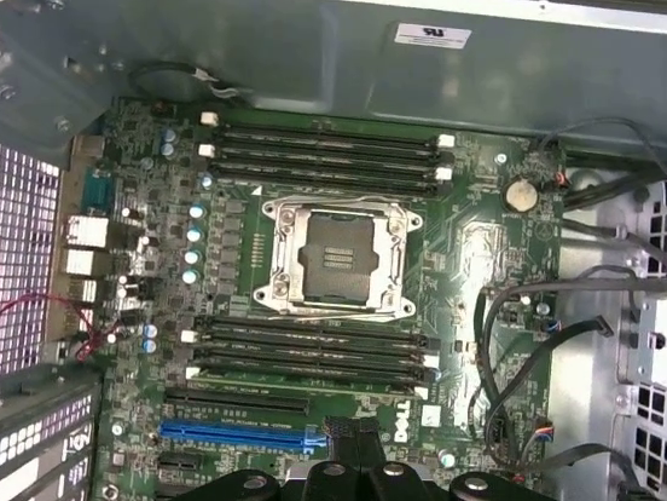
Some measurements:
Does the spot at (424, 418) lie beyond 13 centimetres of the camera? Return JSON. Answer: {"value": true}
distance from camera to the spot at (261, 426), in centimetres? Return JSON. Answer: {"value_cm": 30.0}
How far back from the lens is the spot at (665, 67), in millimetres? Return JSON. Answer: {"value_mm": 199}
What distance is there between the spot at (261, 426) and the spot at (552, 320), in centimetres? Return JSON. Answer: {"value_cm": 19.6}
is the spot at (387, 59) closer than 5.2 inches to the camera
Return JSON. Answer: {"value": false}
